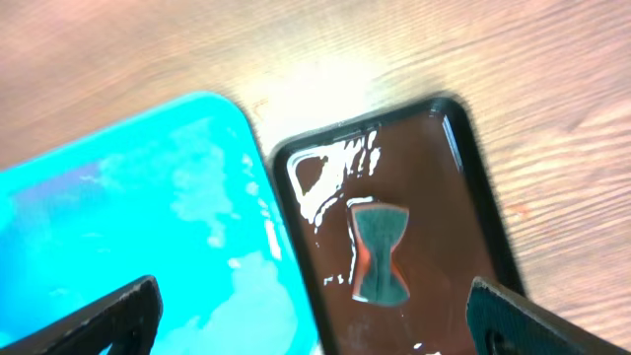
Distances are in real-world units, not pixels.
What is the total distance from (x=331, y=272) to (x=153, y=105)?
0.881 feet

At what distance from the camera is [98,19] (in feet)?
1.21

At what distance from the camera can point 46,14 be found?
14.88 inches

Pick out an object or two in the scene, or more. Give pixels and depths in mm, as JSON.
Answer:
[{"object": "brown tray", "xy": [340, 320], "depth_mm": 323}]

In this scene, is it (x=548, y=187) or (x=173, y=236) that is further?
(x=173, y=236)

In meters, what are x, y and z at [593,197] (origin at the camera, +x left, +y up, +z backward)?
(-0.264, -0.020, -0.298)

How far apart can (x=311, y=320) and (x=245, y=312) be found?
0.233 ft

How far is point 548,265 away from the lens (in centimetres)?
30.1

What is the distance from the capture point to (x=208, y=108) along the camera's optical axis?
346 millimetres

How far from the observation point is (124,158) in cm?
35.7

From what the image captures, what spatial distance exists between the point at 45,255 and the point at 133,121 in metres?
0.19

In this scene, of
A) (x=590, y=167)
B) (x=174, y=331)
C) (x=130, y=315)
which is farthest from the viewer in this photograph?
(x=174, y=331)

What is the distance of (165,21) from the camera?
0.36 m

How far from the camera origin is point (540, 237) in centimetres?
30.3

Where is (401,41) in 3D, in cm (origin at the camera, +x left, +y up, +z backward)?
(-9.1, 13.7, -32.5)

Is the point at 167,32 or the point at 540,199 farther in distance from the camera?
the point at 167,32

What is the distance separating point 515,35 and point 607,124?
0.12 meters

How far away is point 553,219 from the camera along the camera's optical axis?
0.990 feet
